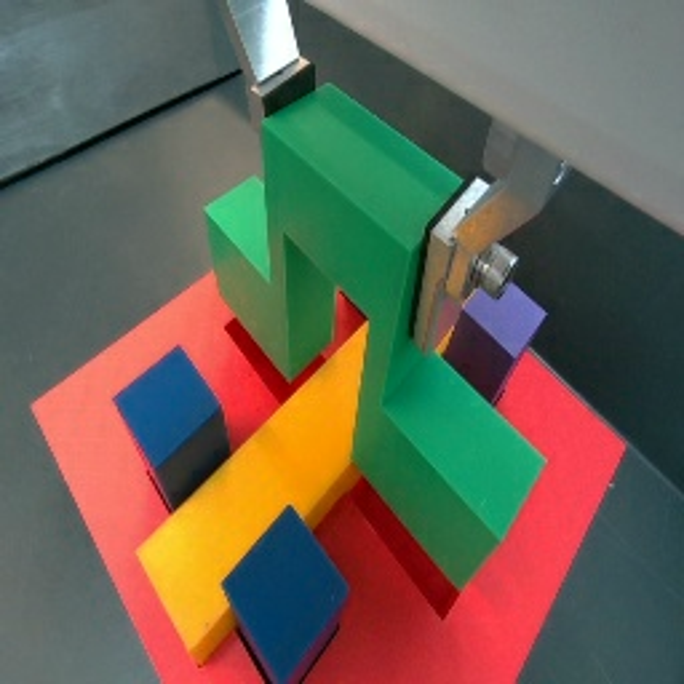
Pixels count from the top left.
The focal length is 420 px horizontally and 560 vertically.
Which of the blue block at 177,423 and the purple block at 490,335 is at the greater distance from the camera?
purple block
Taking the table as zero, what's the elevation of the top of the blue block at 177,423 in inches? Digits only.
4.3
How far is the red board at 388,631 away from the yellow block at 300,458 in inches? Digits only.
2.7
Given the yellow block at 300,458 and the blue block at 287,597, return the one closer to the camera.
blue block
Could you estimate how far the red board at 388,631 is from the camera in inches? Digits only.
7.1
